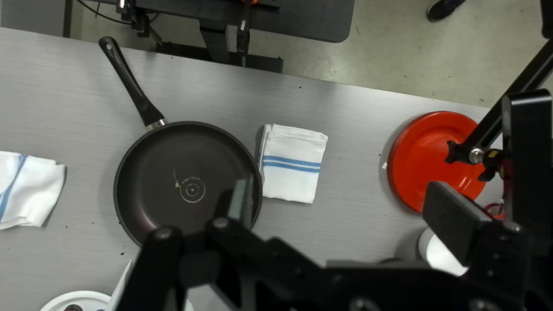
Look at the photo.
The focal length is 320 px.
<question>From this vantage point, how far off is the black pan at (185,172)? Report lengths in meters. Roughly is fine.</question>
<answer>Around 0.70m.</answer>
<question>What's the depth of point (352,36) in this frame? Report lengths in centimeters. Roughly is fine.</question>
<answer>159cm from the camera.</answer>
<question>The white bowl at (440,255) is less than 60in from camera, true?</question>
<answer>yep</answer>
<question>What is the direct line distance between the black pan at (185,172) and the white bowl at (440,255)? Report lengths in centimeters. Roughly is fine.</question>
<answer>It's about 60cm.</answer>
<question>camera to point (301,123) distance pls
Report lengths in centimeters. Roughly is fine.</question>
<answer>Close to 73cm.</answer>
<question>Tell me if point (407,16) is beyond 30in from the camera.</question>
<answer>yep</answer>
